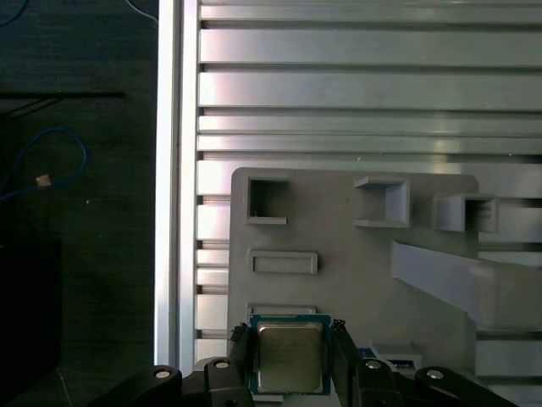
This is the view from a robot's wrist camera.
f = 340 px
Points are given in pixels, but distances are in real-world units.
Input: How far would I have to move to get from point x=266, y=236 to point x=424, y=208 in a straight line?
Output: Straight line: 141 mm.
Input: How far would I have to move to get from point x=135, y=188 to point x=483, y=359 in a straight line?
Output: Straight line: 1107 mm.
Input: How far would I have to move to get from point x=437, y=236 to point x=119, y=225 in a straight line?
Output: Straight line: 1097 mm.
Input: Camera-wise, point x=437, y=236 or point x=119, y=225, which is closer?
Output: The nearer one is point x=437, y=236.
Input: closest to cam between point x=424, y=208 and point x=129, y=364?
Output: It's point x=424, y=208.
Input: Is point x=483, y=359 more remote from the camera than point x=135, y=188? Yes or no?
Output: No
Input: What's the z-distance of point x=266, y=236 from the camera?
Output: Approximately 291 mm.
